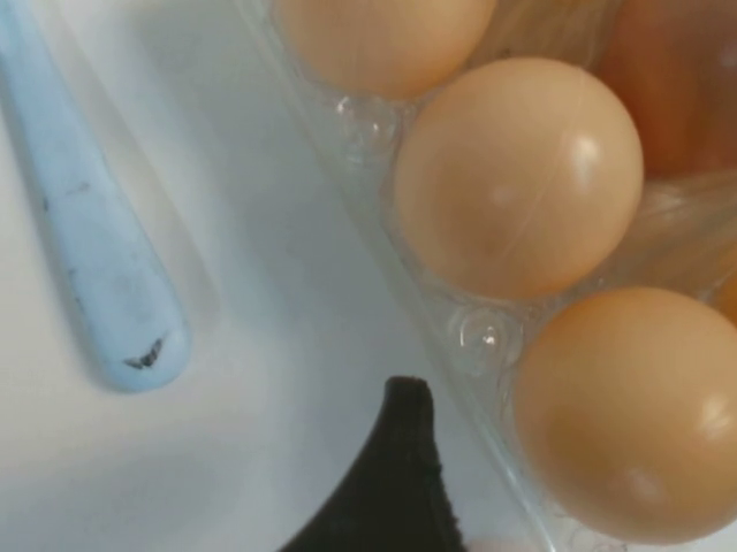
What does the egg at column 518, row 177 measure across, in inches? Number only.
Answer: 1.8
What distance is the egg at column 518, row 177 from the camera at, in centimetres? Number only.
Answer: 12.1
